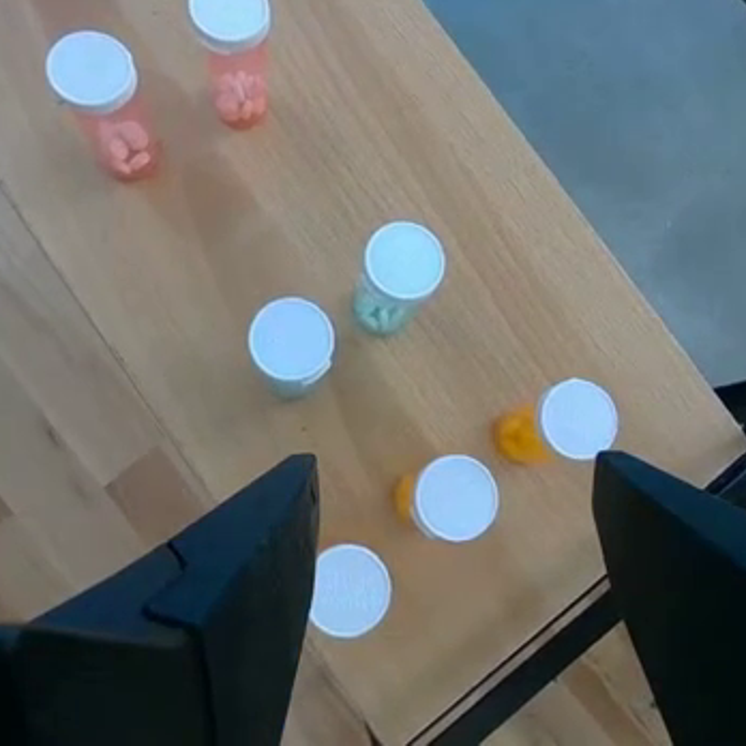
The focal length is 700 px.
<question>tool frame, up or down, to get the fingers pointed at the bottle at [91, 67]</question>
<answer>Up.</answer>
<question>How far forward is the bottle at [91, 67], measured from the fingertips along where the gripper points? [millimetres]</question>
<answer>142 millimetres.</answer>
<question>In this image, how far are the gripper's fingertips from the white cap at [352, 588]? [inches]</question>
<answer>4.2 inches.</answer>
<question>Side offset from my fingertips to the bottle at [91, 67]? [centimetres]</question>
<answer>Left 10.9 centimetres.</answer>
